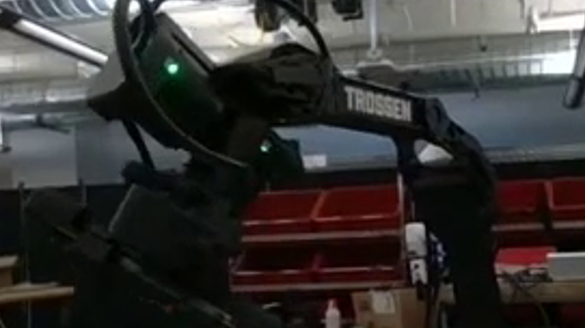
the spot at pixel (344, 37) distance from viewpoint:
471.0 cm
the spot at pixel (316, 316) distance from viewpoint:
334.9 cm
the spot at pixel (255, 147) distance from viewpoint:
50.0 cm
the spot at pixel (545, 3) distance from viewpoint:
432.8 cm
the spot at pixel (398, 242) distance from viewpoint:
374.3 cm
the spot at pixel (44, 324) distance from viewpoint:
385.6 cm
